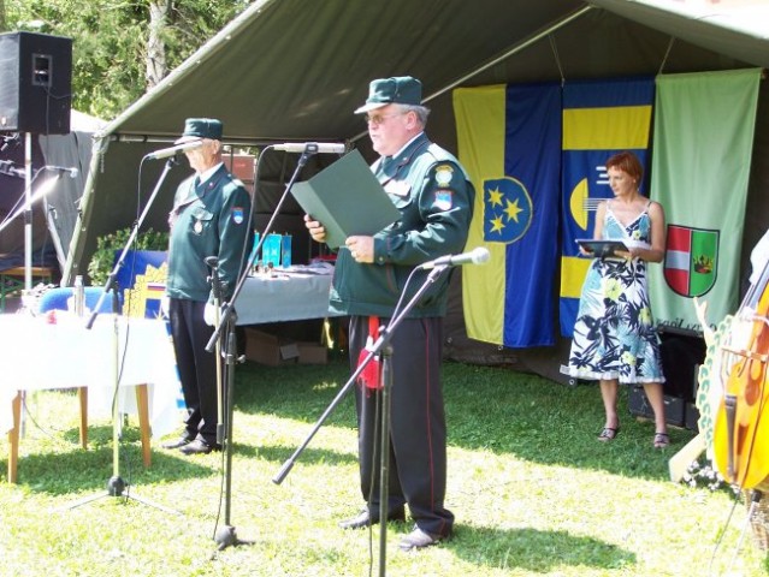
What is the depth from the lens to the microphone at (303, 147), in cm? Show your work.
Edges: (272, 147), (345, 148)
Real size parallel to the image plane ≈ 26.4 cm
Apparent size = √((345 - 272)² + (148 - 147)²) = 73 px
Focal length ≈ 1040 px
Depth = focal length · real size / apparent size = 1040 · 26.4 / 73 = 376.1 cm
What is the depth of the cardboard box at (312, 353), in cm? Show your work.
Edges: (298, 353), (327, 353)
Real size parallel to the image plane ≈ 24.9 cm
Apparent size = 327 - 298 = 29 px
Depth = focal length · real size / apparent size = 1040 · 24.9 / 29 = 893.0 cm
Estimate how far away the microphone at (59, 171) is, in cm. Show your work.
Edges: (45, 165), (78, 174)
Real size parallel to the image plane ≈ 22.7 cm
Apparent size = √((78 - 45)² + (174 - 165)²) = 34 px
Depth = focal length · real size / apparent size = 1040 · 22.7 / 34 = 694.4 cm
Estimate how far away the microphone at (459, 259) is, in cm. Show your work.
Edges: (423, 269), (489, 251)
Real size parallel to the image plane ≈ 18.6 cm
Apparent size = √((489 - 423)² + (269 - 251)²) = 68 px
Depth = focal length · real size / apparent size = 1040 · 18.6 / 68 = 284.5 cm
